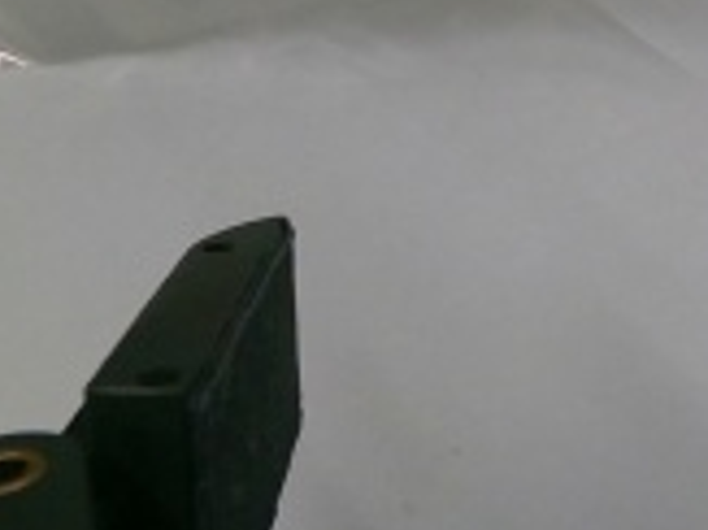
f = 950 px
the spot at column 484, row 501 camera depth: 16.1 centimeters
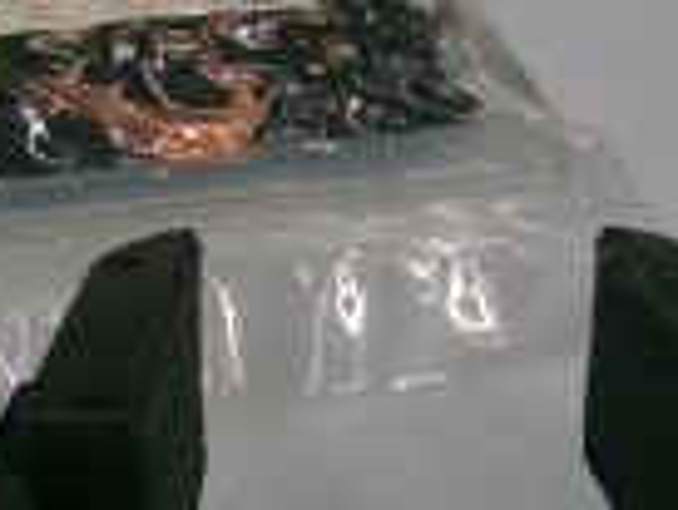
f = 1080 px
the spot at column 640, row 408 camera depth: 9.1 centimeters
